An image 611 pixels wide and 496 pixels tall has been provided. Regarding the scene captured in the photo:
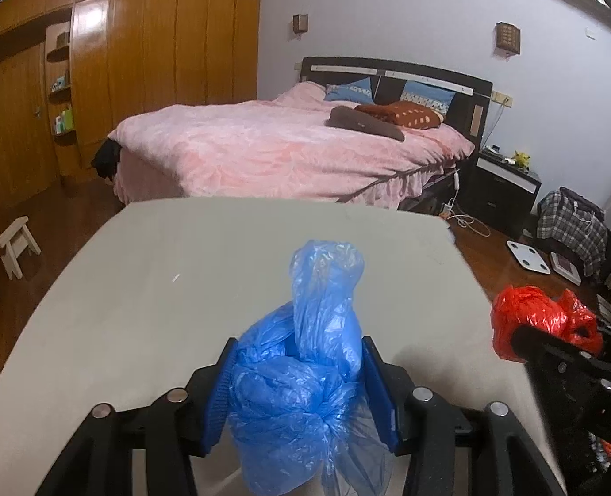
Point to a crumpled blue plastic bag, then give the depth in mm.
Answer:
[313,369], 94 mm

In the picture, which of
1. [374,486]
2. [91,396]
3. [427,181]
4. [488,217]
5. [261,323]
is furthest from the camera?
[488,217]

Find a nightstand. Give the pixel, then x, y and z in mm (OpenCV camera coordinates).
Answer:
[503, 188], at (1309, -428, 1423)

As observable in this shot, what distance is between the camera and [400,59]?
1839 millimetres

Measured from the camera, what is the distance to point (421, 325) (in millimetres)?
242

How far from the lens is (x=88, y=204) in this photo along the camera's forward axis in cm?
163.3

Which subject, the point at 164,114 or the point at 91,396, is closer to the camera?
the point at 91,396

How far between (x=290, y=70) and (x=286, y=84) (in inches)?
7.48

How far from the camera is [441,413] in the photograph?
60 millimetres

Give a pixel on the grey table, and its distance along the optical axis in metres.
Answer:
(167, 290), 0.258 metres

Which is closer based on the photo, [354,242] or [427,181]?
[354,242]

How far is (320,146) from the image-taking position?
29.11 inches

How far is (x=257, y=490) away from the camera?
0.074 m

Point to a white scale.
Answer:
(529, 257)

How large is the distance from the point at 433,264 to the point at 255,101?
2069 millimetres

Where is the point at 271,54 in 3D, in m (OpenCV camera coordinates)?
(-0.394, -2.427, 2.733)

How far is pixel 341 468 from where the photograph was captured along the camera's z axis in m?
0.078

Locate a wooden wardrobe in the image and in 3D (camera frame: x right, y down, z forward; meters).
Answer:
(122, 82), at (-1.808, -1.740, 1.893)

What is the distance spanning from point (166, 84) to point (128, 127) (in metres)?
1.747

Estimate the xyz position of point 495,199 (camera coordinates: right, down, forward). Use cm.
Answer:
(128.3, -36.1, 148.9)

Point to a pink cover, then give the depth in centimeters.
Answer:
[290,148], 68.3 centimeters

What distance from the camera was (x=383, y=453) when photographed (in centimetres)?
7.9

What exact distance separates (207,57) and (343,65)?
5.164ft
